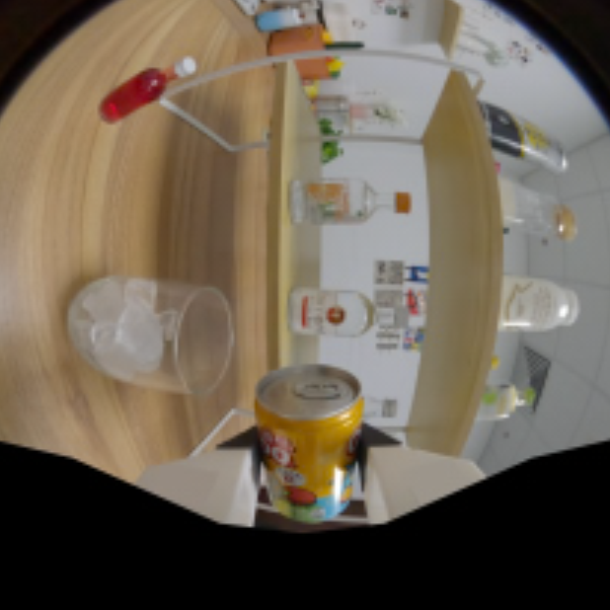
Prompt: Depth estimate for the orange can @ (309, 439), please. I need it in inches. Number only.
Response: 3.5

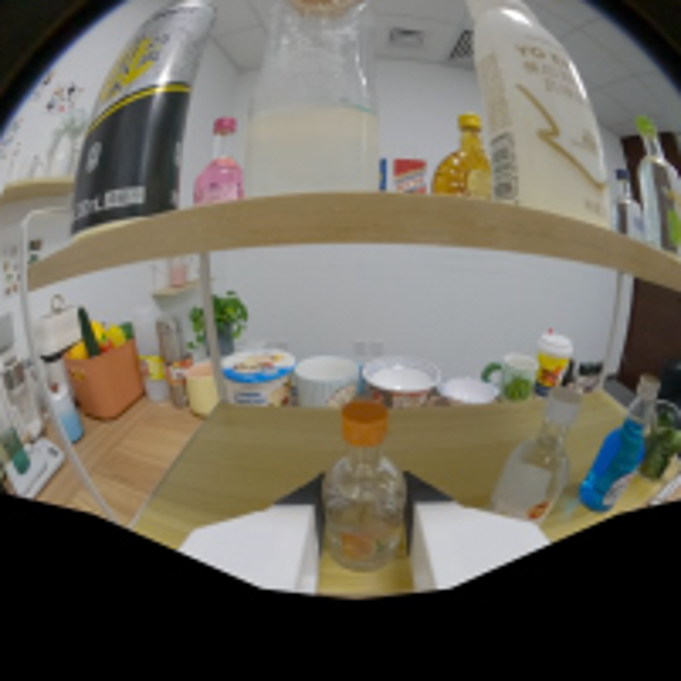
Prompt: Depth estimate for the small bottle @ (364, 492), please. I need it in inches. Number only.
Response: 4.2

